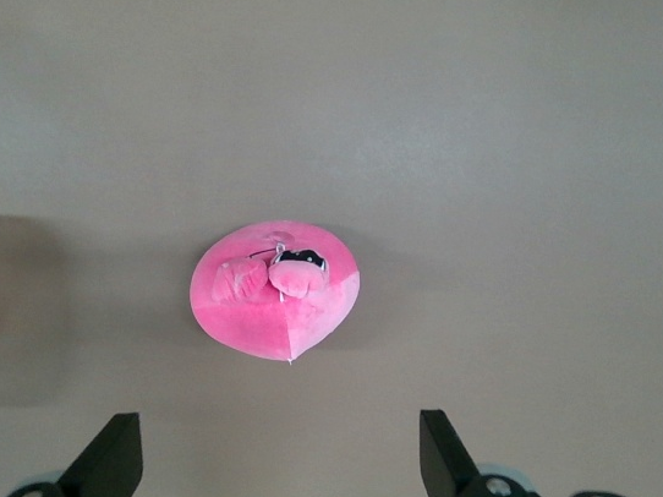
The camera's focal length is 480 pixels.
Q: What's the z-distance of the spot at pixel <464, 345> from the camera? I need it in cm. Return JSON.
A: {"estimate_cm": 62.3}
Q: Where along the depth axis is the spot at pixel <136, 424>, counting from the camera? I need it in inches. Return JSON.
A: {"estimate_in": 5.7}
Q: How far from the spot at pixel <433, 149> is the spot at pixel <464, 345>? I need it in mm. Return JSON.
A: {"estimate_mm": 255}
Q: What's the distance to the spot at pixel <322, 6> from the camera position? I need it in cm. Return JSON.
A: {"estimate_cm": 56.8}
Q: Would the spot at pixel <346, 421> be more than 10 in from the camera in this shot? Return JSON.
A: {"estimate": true}
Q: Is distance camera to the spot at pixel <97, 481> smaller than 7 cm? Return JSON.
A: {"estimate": false}
